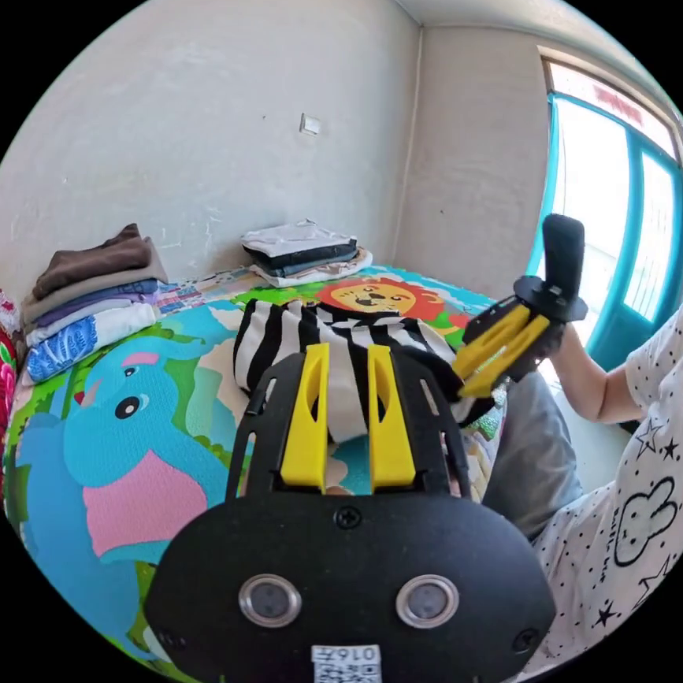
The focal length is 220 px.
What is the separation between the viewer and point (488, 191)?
125.3 centimetres

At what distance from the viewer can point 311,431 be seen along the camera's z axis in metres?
0.075

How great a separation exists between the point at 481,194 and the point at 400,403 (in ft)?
6.605

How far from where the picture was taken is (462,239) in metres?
1.558

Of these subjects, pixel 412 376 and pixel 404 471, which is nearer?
pixel 404 471

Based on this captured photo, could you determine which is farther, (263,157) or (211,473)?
(263,157)

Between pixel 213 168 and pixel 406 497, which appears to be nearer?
pixel 406 497

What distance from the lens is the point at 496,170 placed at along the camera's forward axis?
1136 mm

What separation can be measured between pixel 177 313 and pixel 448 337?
746 mm

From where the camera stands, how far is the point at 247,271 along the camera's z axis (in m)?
0.934

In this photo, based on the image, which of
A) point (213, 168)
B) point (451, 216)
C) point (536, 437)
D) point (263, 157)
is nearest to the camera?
point (536, 437)

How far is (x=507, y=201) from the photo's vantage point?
1.195m

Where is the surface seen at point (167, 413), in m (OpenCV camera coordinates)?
(-0.269, 0.109, 0.271)

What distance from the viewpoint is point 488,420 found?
11.35 inches

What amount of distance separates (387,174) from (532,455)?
192.1cm

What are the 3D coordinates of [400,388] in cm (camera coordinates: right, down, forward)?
(2.5, 2.0, 8.9)

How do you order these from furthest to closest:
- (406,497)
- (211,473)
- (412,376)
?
1. (211,473)
2. (412,376)
3. (406,497)

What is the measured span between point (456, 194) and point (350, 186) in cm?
91.6

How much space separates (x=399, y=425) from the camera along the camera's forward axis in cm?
7.5

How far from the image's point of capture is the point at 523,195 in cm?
109.7

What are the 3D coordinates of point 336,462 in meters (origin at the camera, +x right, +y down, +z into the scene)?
(-0.007, 0.141, 0.237)

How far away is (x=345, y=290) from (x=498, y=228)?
1516 millimetres

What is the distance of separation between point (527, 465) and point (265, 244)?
1032 mm
